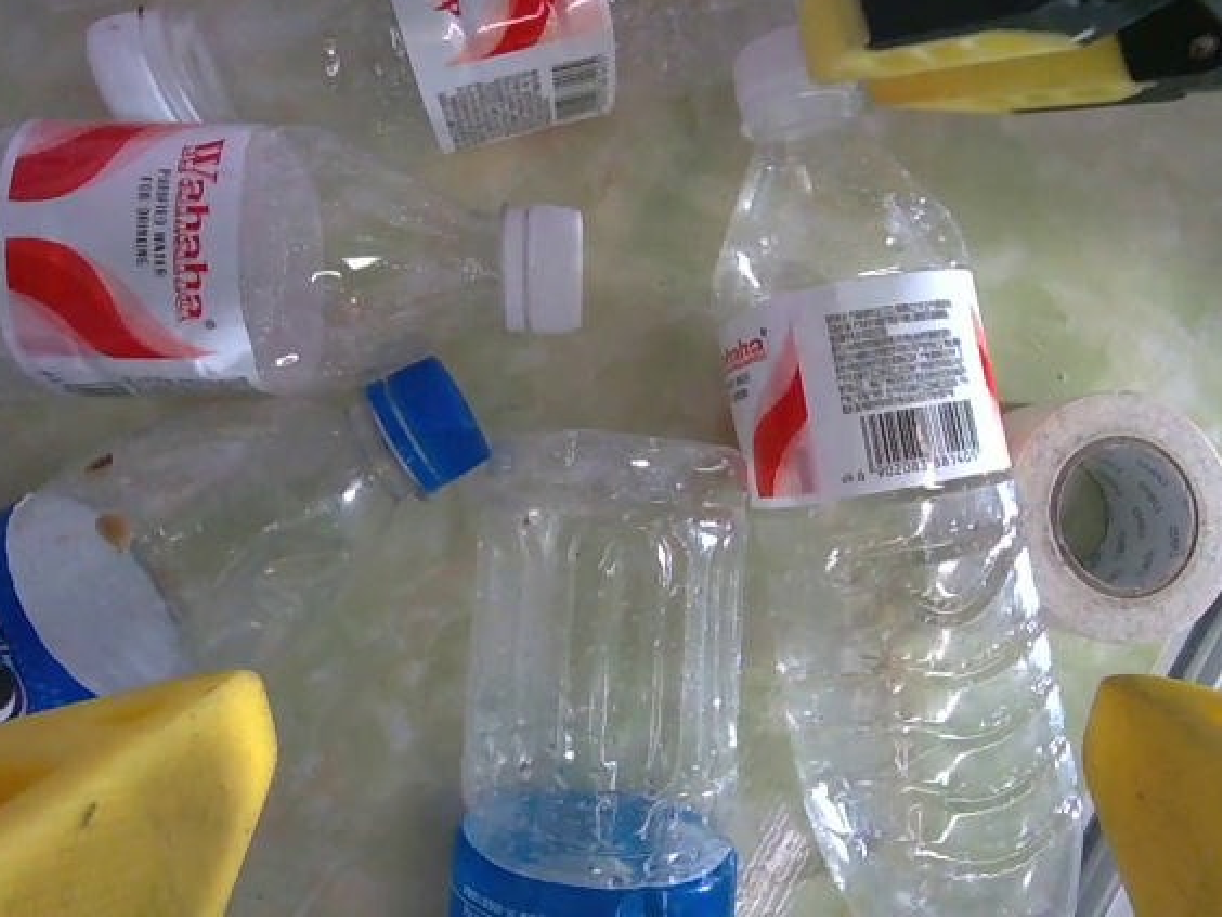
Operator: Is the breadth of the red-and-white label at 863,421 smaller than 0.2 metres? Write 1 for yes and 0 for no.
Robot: 1
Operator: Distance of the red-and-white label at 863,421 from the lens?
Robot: 19.4 centimetres.
